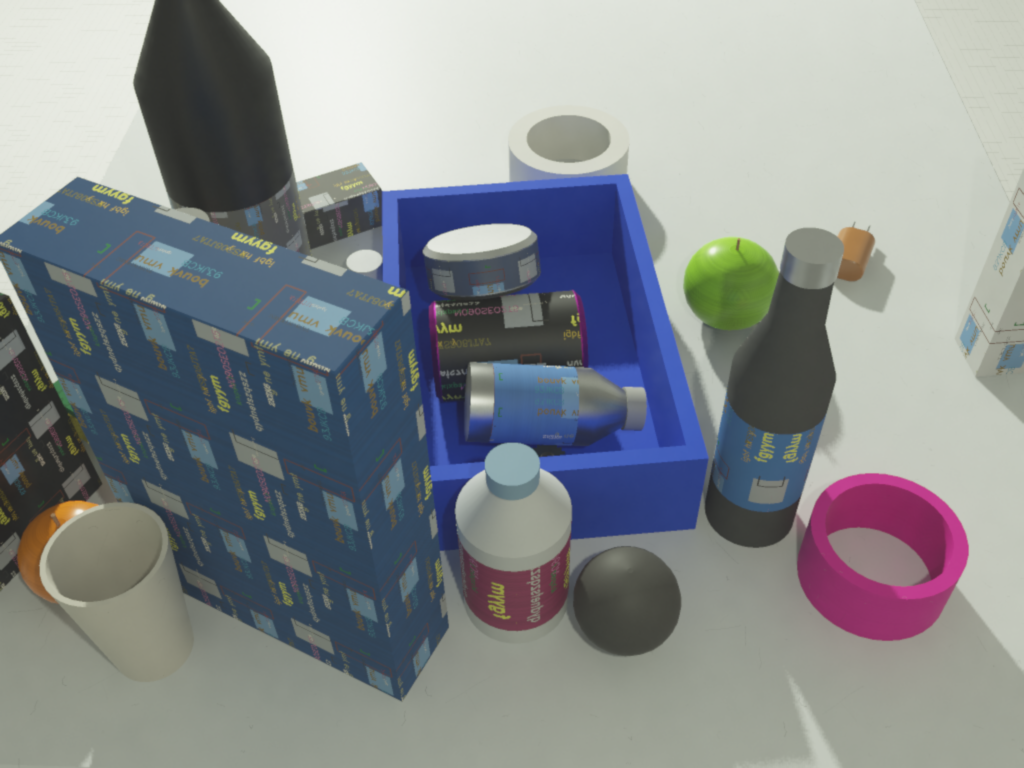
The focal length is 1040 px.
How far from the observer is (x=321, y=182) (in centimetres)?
90.9

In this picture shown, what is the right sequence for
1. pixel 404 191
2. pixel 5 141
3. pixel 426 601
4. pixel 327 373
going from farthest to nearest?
pixel 5 141 > pixel 404 191 > pixel 426 601 > pixel 327 373

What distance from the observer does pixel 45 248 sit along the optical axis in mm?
471

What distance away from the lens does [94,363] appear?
1.673ft

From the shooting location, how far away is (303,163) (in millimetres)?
998

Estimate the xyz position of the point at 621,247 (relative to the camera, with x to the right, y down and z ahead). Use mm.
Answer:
(88, -110, 841)

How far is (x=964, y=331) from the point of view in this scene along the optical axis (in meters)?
0.80

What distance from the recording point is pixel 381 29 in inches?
46.21

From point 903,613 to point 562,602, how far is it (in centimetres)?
20.2

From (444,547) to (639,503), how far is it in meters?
0.13

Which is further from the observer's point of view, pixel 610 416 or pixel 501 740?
pixel 610 416

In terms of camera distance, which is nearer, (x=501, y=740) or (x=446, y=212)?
(x=501, y=740)

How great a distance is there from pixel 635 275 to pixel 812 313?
0.24 metres

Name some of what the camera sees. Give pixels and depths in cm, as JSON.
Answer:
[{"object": "charger", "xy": [855, 252], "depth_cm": 86.0}, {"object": "bottle", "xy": [547, 405], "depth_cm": 68.7}]

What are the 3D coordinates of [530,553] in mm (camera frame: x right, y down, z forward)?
(10, 94, 577)

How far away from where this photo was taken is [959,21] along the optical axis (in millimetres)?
2506

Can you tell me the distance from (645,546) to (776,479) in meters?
0.10

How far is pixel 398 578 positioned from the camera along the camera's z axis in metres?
0.55
